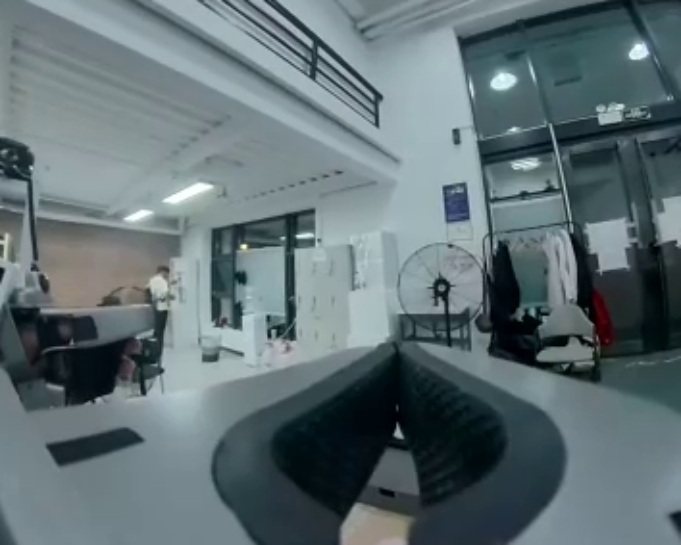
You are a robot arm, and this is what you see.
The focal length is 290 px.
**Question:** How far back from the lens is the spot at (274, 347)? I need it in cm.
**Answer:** Roughly 441.5cm from the viewpoint.

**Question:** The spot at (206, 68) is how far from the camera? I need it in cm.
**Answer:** I'd say 150.8cm.

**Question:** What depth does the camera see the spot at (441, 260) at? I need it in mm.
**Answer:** Somewhere near 3152mm.

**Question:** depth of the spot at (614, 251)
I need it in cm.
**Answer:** Looks like 233.1cm.

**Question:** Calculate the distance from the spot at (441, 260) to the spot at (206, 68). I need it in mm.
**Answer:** About 2843mm apart.

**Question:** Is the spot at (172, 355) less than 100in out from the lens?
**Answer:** no

